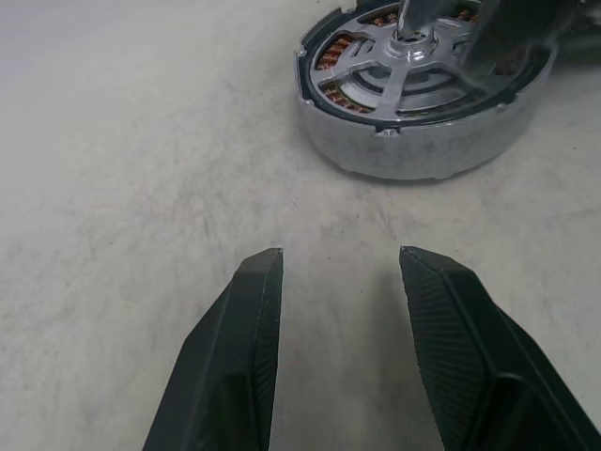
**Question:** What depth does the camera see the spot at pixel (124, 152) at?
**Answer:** 17.8 centimeters.

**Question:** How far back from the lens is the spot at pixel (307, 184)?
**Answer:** 14.0 centimeters.

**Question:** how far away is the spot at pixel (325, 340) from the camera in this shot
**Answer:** 10.3 centimeters.

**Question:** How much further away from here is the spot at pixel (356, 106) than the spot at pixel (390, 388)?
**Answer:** 3.2 centimeters.

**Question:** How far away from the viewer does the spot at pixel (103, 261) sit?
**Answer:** 14.1 centimeters.

